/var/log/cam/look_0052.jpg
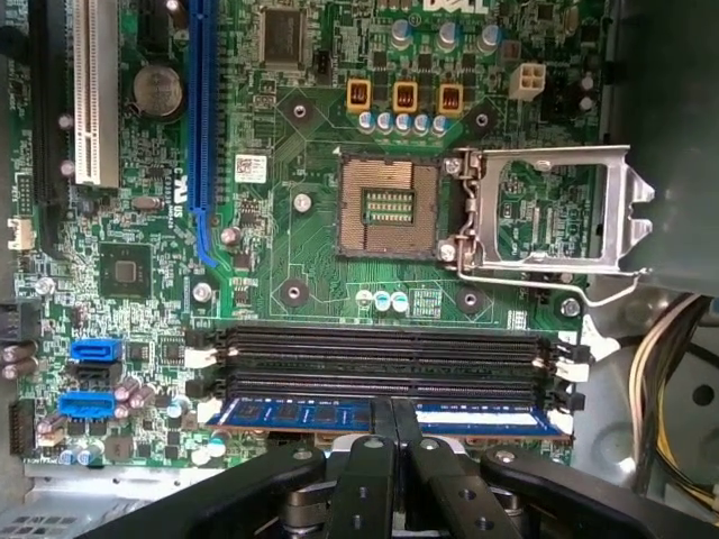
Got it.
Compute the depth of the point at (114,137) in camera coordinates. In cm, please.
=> 17.8
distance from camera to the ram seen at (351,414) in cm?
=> 18.0
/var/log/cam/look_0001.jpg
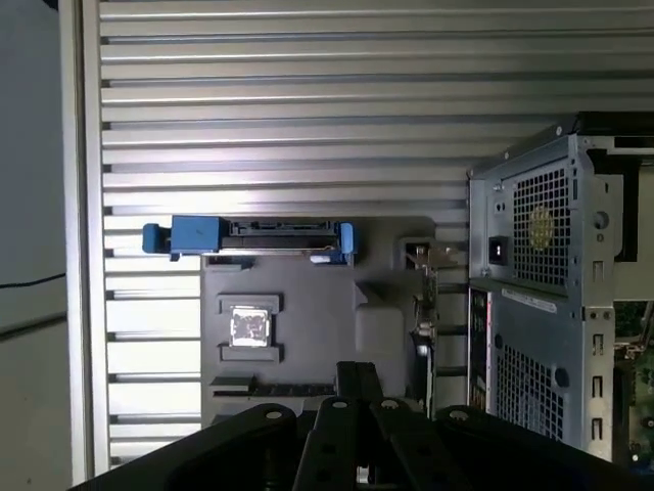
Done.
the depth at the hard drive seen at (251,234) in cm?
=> 22.4
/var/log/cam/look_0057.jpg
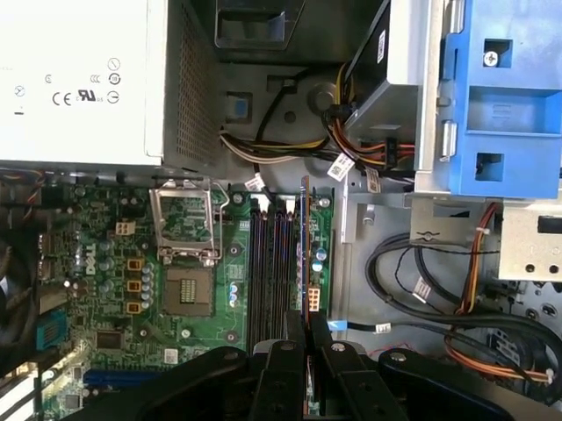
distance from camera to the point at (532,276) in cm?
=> 14.5
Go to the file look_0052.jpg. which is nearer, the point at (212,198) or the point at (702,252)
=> point at (702,252)
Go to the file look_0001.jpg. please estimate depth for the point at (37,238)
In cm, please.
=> 115.7
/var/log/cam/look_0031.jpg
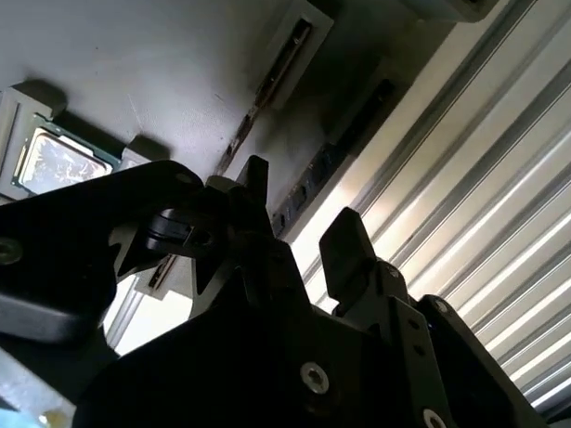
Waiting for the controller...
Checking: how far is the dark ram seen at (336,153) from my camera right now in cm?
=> 14.7
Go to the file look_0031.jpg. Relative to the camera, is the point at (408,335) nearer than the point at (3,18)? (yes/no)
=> yes
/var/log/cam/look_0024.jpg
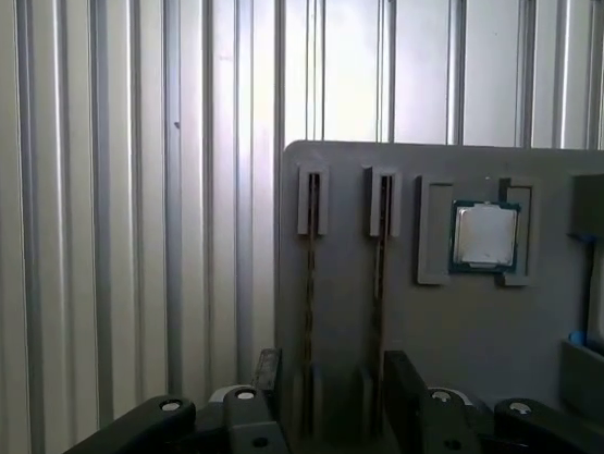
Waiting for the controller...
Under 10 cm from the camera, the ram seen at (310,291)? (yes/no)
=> no
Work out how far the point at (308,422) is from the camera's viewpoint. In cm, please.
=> 22.4
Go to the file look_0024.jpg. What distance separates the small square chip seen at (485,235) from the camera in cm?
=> 22.3
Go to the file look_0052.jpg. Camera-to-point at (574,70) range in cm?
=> 18.1
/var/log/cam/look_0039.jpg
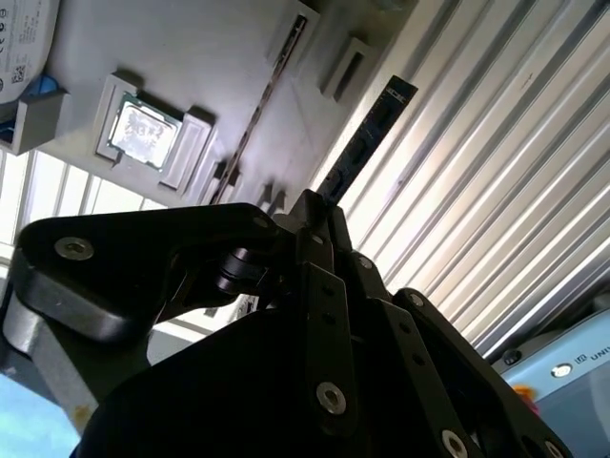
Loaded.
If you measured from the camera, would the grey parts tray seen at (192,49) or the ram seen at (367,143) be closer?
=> ram
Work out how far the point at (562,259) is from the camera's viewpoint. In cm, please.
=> 31.0
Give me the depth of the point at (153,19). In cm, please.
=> 21.1
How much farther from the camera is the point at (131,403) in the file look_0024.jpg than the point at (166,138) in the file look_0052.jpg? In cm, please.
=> 6.2
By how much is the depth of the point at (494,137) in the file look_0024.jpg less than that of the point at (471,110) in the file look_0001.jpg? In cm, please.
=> 13.5
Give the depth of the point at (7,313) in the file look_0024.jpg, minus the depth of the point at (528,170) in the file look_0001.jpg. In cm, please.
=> -4.7
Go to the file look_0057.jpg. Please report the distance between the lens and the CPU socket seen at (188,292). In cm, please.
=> 29.4
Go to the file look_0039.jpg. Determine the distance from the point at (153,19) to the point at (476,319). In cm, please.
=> 34.0
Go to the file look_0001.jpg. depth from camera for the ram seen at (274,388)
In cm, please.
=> 36.4
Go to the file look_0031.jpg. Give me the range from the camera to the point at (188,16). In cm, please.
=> 13.8
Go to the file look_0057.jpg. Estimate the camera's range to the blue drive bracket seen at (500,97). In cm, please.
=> 13.7
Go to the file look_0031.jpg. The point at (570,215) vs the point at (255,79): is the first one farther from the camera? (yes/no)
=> yes
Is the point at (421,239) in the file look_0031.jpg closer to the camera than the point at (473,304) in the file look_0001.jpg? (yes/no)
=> yes
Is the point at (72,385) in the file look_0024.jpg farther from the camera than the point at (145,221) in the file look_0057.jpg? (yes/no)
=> no
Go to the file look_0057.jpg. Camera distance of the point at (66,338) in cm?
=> 29.8
